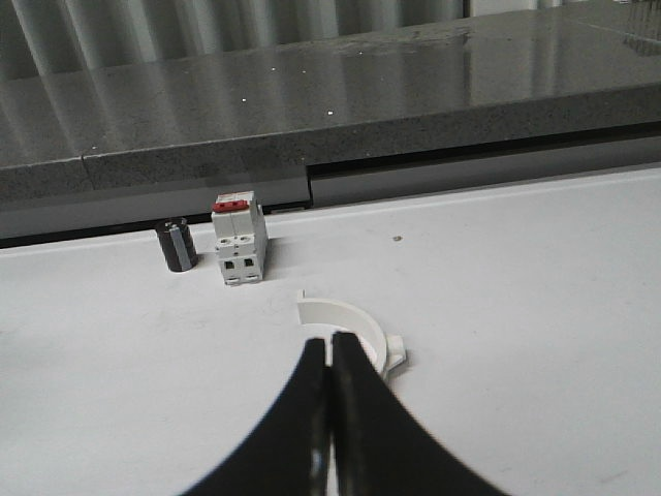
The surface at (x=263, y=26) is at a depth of 104.2 cm.
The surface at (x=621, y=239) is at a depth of 44.8 cm.
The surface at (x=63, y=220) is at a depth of 58.6 cm.
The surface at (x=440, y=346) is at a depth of 36.2 cm.
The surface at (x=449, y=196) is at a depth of 55.9 cm.
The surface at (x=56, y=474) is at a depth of 30.9 cm.
